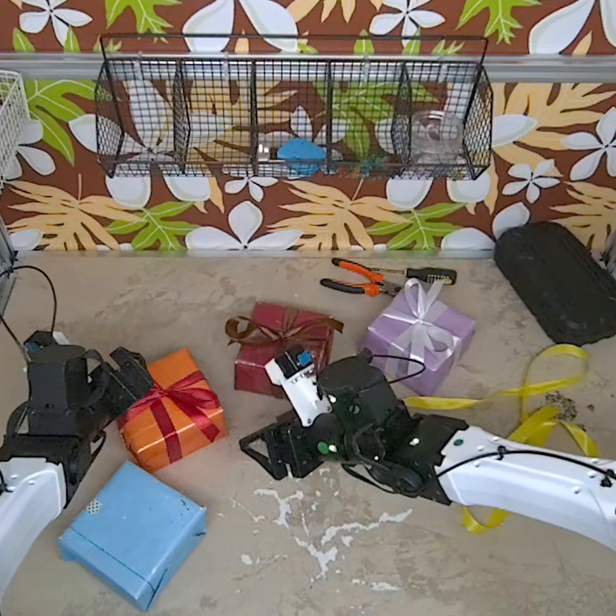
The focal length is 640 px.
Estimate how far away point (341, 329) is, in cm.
104.7
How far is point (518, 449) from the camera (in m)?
0.574
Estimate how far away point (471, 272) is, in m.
1.210
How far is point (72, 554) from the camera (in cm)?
81.2
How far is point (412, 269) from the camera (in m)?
1.192
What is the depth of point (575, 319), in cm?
105.4
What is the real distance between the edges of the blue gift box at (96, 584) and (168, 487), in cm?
14.4
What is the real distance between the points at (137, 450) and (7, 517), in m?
0.373
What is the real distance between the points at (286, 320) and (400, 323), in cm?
18.3
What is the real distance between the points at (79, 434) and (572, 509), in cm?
48.2
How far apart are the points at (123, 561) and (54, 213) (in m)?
0.681
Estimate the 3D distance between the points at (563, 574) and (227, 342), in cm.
58.1
